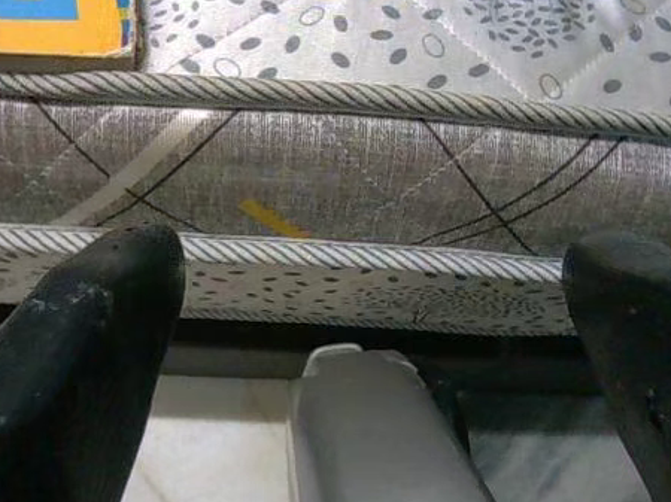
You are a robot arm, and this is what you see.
**depth of the spot at pixel (x=102, y=179)
I need it in m.**
0.225

**Give the depth of the spot at pixel (x=88, y=76) relative to the camera. I need it in m.**
0.201

**quick q: the spot at pixel (x=483, y=256) farther from cam than the spot at pixel (x=398, y=118)?**
yes

**Quick one: depth of the spot at pixel (x=218, y=206) in m?**
0.234

